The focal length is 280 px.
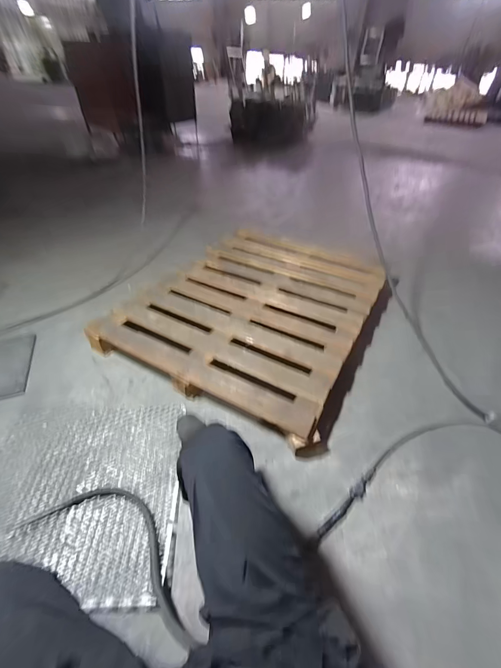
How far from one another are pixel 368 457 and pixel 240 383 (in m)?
0.507

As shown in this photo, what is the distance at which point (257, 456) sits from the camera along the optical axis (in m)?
0.978

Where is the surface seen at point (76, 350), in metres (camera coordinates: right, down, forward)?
(-0.765, 0.073, 1.254)

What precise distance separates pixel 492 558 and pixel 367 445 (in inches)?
15.71

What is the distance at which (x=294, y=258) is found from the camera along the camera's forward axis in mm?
1742

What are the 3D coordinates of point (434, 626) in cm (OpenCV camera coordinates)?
(44.9, 71.3, 69.5)

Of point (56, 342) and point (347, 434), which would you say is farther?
point (56, 342)

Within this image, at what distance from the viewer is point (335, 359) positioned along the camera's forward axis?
1136mm

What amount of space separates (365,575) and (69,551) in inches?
30.98

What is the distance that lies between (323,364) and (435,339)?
69.6 cm

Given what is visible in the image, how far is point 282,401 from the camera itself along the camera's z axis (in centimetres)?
101.0

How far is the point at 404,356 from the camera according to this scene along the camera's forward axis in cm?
128.6

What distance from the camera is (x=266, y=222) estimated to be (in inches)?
104.52

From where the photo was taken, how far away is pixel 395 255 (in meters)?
2.476

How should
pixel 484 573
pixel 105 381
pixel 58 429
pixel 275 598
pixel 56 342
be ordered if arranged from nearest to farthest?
pixel 275 598
pixel 484 573
pixel 58 429
pixel 105 381
pixel 56 342

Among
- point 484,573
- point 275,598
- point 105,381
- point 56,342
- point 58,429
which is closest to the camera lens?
point 275,598

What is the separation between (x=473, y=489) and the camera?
2.923ft

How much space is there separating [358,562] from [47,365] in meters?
1.333

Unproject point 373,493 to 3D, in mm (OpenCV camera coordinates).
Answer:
(392, 508, 907)

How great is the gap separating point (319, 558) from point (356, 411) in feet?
1.668

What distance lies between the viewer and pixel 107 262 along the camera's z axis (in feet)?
5.980

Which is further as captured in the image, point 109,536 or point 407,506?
point 407,506

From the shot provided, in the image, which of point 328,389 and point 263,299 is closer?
point 328,389
